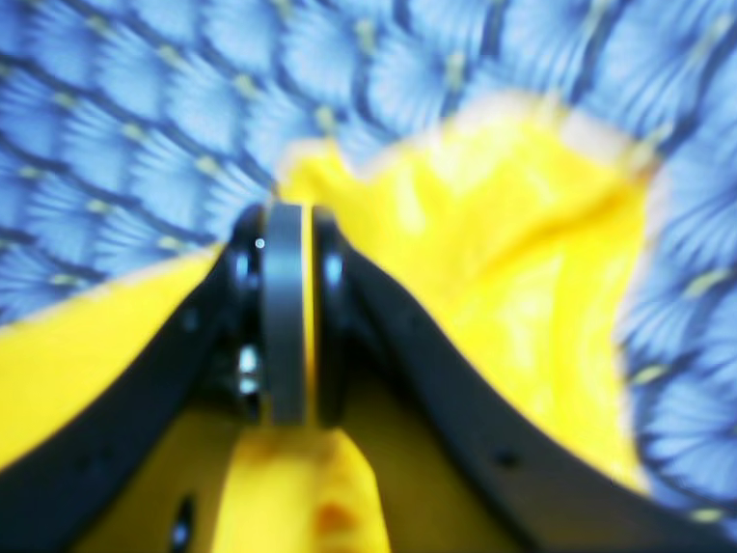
<question>What's the depth to the T-shirt at column 514, row 250?</question>
<answer>~5.7 inches</answer>
<question>Please report the distance between the lens and the surface at column 579, row 193.</question>
<answer>~5.9 inches</answer>
<question>From where this photo was taken, how far away is the surface at column 438, row 15?</question>
<answer>~6.0 inches</answer>
<question>Checking: how far is the surface at column 111, row 90 from my camera right now?</question>
<answer>~6.3 inches</answer>
<question>Camera distance of the surface at column 688, row 339?</question>
<answer>~5.9 inches</answer>
<question>i need the depth for the surface at column 122, row 94</question>
<answer>~6.3 inches</answer>
<question>1 inch — is the surface at column 489, row 505 closer than that to the camera? Answer yes or no.</question>
<answer>no</answer>
<question>If I'm looking through this camera, how far away is the surface at column 496, row 153?</question>
<answer>~5.9 inches</answer>
